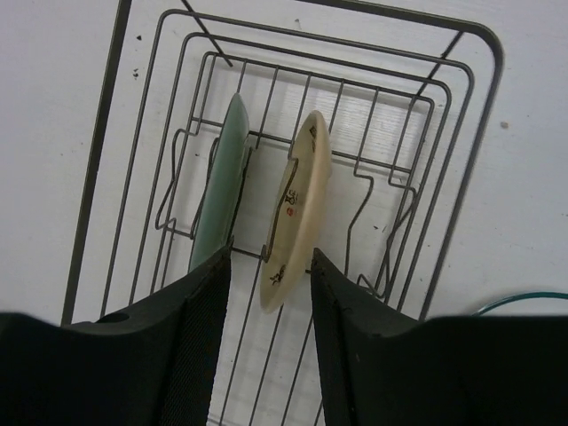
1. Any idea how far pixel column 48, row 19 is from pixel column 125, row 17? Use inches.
about 3.7 in
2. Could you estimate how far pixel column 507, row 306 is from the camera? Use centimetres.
about 30.7 cm
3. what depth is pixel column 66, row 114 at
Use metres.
about 0.381 m
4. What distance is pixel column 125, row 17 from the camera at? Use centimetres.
about 35.7 cm
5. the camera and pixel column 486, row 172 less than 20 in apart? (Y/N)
Y
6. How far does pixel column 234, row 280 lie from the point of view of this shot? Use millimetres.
about 358 mm
